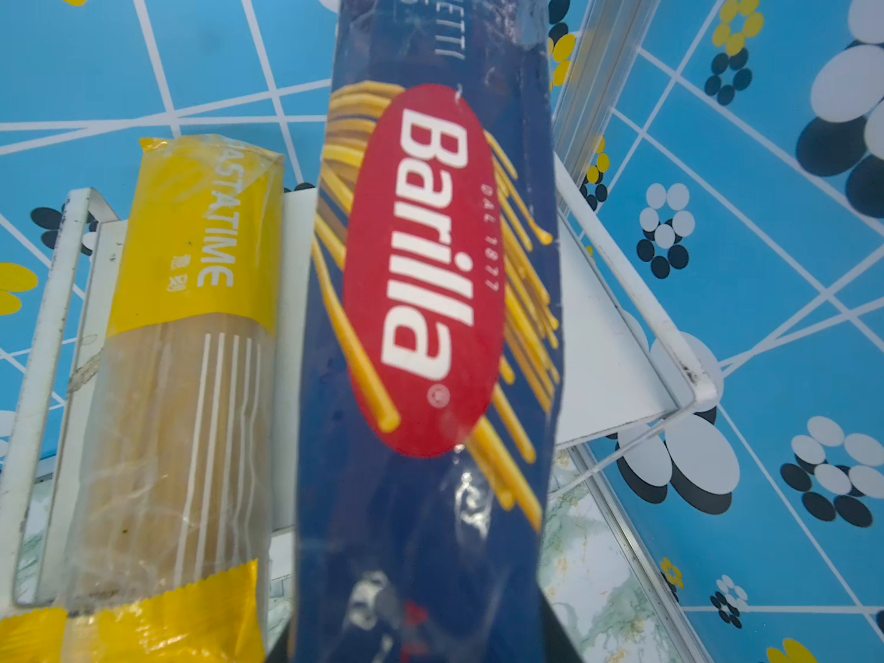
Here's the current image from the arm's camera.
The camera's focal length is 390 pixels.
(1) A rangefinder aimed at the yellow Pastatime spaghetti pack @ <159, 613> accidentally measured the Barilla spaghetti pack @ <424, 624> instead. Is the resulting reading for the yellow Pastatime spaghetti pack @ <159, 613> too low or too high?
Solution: Too low
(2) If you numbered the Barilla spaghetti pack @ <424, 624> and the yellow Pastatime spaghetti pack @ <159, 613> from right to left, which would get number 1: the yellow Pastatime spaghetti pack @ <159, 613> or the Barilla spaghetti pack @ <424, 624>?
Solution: The Barilla spaghetti pack
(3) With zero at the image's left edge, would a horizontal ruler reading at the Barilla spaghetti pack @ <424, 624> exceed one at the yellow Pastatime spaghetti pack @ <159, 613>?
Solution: Yes
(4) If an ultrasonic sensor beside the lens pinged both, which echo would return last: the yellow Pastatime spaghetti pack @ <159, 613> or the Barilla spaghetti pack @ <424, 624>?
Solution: The yellow Pastatime spaghetti pack
